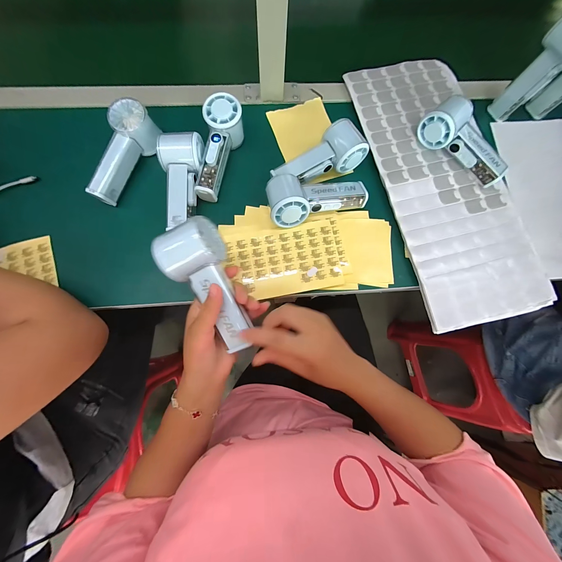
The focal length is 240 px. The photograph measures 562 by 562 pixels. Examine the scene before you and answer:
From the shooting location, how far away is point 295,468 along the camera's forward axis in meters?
0.243

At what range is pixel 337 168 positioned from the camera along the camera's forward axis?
1.270 ft

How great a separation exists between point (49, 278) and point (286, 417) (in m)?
0.419

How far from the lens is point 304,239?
14.66 inches

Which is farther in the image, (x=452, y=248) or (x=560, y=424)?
(x=560, y=424)

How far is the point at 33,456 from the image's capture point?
14.23 inches

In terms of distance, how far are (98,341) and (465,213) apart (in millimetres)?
586

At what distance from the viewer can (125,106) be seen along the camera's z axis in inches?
14.08

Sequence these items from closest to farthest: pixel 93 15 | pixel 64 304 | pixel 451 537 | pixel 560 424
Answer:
pixel 451 537 < pixel 64 304 < pixel 560 424 < pixel 93 15

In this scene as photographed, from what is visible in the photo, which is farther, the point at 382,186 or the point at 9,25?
the point at 9,25

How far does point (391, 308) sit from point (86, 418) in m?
1.012

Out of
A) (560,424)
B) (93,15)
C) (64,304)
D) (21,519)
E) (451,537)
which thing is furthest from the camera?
(93,15)

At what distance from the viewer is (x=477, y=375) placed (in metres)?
0.667

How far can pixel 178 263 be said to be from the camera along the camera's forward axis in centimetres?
25.4

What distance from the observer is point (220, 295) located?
253 mm

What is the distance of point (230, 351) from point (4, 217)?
1.373ft

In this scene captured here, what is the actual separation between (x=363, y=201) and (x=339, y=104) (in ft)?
0.687

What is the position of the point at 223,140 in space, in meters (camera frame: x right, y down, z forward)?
(-0.088, -0.214, 0.370)

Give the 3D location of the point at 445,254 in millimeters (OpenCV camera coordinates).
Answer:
(253, -40, 373)

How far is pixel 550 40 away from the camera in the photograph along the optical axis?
0.350 metres

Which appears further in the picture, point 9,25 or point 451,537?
point 9,25

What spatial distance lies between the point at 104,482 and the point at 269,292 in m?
0.505

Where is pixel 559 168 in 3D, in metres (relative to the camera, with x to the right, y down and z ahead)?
(0.509, -0.207, 0.443)
